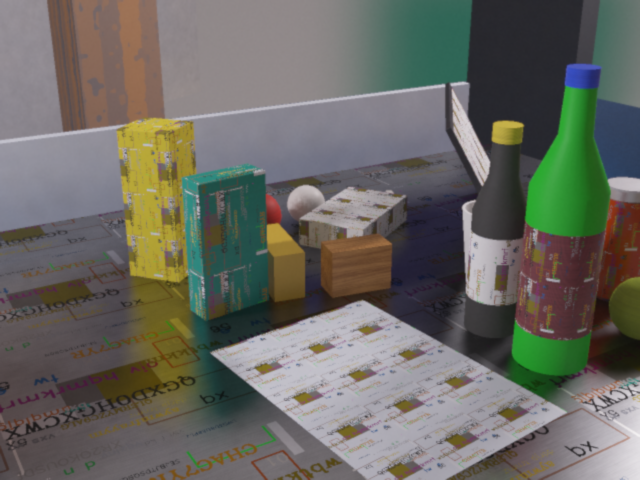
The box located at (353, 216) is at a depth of 1114 mm.
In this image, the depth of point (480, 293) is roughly 856 mm.
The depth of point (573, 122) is 726 mm.
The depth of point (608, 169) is 4422 mm.
